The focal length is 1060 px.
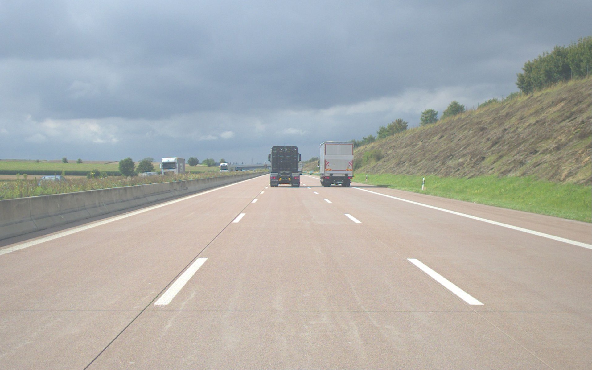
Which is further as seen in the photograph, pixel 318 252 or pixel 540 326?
pixel 318 252

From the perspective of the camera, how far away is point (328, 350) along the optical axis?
8.82 metres

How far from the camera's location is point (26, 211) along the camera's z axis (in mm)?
24227

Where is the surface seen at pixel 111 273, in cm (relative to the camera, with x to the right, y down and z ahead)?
(-262, 132, 1515)

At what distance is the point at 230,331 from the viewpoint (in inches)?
388

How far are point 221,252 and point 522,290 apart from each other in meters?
6.83

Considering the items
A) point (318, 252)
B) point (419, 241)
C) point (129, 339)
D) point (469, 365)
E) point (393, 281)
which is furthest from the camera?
point (419, 241)

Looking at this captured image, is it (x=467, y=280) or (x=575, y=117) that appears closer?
(x=467, y=280)

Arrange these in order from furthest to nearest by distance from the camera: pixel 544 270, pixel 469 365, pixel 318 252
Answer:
pixel 318 252 → pixel 544 270 → pixel 469 365

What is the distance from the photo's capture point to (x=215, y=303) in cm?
1178

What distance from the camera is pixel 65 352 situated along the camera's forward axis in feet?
28.4

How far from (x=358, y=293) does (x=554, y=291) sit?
8.31 ft

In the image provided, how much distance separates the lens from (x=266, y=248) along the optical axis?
19.7m

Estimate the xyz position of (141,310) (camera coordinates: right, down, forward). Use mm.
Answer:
(-1635, 1373, 11317)

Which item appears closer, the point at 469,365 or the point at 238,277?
the point at 469,365

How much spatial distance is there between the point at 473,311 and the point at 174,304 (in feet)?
10.8

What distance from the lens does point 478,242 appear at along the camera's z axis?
72.2ft

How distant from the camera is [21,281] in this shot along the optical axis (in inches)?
551

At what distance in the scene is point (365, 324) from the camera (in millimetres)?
10317

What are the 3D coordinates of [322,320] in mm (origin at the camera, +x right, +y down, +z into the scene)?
(289, 1389, 10590)

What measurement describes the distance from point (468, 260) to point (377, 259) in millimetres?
1520

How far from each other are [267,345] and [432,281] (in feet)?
18.4

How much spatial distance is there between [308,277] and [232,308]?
338 cm
